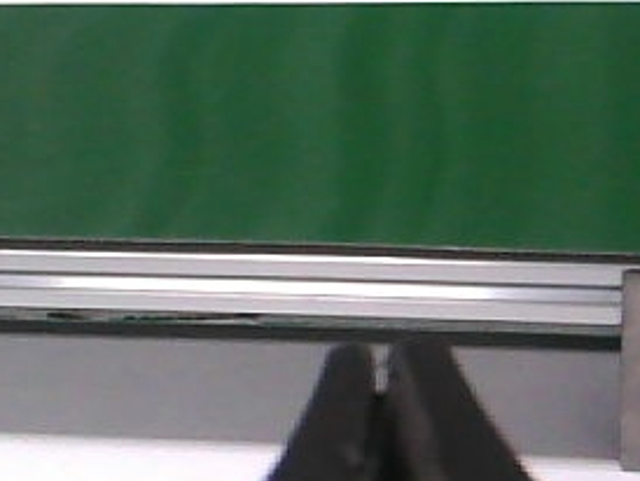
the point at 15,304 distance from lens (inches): 13
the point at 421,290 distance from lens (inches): 12
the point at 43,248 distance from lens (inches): 13
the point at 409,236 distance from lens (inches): 12
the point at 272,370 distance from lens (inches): 15
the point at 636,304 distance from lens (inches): 11
